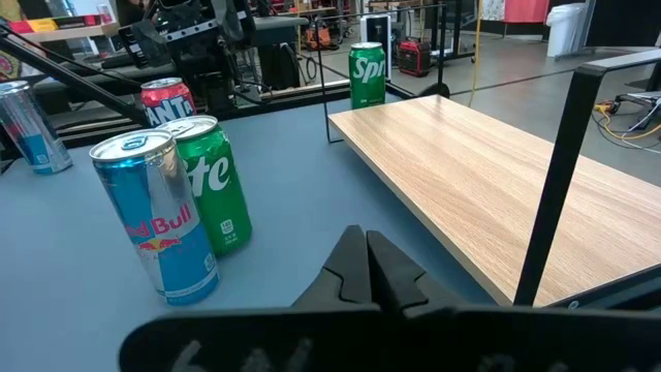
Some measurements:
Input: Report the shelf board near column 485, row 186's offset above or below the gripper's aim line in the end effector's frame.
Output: down 4.1 cm
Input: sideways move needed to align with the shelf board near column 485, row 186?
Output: right 11.4 cm
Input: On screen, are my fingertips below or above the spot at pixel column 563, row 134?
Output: below
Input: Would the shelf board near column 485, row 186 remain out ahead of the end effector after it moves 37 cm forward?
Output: no
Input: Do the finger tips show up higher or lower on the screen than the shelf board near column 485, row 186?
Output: lower
